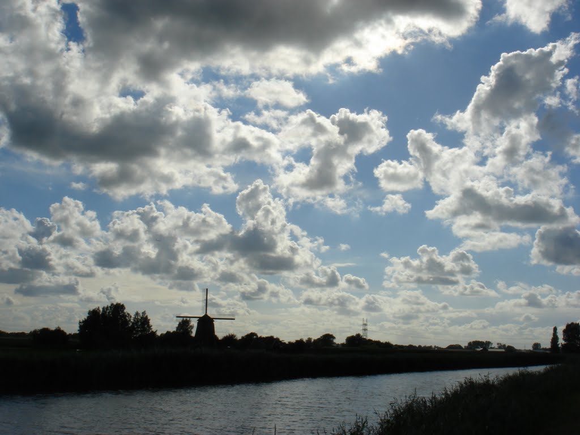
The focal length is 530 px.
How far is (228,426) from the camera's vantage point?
89.9ft

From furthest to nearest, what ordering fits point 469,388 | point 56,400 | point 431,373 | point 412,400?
1. point 431,373
2. point 56,400
3. point 469,388
4. point 412,400

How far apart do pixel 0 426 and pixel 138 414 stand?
7223 mm

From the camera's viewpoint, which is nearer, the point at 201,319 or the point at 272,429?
the point at 272,429

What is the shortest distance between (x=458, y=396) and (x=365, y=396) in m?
19.2

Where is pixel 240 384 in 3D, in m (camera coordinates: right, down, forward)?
(-4.77, 16.12, 50.88)

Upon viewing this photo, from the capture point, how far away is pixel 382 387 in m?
49.6

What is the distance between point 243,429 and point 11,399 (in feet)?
58.2

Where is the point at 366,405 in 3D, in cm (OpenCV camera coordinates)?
(510, 1252, 3512)

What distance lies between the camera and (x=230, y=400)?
38.0 meters

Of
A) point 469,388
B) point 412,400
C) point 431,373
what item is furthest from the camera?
point 431,373

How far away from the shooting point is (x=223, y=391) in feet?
144

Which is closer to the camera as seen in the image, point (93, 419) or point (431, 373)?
point (93, 419)

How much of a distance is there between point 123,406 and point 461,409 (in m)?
21.8

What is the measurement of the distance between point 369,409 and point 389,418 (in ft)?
46.4

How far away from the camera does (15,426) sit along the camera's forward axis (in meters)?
25.0

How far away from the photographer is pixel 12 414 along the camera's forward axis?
93.1 ft

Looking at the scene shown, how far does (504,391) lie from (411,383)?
32.0 meters

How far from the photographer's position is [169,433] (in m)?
24.9

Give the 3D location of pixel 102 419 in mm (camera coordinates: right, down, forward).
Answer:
(-9802, 10573, 27656)

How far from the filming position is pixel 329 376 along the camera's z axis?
6419 centimetres

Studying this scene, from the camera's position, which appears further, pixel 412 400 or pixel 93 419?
pixel 93 419

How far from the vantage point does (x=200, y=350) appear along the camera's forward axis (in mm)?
52688
